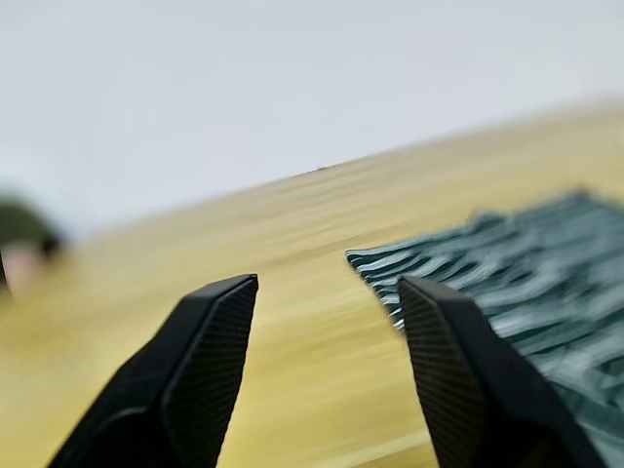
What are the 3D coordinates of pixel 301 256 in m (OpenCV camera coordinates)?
(-0.020, 0.004, 0.382)

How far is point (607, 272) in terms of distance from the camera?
0.740 feet

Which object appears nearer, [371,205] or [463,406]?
[463,406]

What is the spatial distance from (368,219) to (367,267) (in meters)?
0.130

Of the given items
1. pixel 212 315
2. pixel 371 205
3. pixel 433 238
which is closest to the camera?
pixel 212 315

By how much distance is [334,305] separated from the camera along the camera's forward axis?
28.2 cm

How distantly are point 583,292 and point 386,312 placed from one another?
14.2cm

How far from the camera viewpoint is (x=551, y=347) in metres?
0.184

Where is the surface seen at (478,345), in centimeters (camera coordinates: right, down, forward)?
(3.2, 1.8, 5.9)

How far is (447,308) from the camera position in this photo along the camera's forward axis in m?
0.069

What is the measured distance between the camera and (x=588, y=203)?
12.73 inches

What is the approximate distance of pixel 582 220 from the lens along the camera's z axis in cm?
29.4

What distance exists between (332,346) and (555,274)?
188 millimetres

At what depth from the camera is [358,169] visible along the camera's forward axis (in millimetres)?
687

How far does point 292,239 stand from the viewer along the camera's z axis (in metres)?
0.437

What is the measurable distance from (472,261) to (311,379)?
185 mm

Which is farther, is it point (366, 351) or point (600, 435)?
point (366, 351)

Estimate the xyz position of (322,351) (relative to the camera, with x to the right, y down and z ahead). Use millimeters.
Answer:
(4, 78, 237)

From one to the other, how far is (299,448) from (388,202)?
1.239 ft

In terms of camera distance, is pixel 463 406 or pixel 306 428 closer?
pixel 463 406

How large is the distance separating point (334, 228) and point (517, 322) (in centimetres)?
26.8

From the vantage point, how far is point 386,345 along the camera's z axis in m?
0.226

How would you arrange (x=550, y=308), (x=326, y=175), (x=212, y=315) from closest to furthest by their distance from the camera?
(x=212, y=315) < (x=550, y=308) < (x=326, y=175)
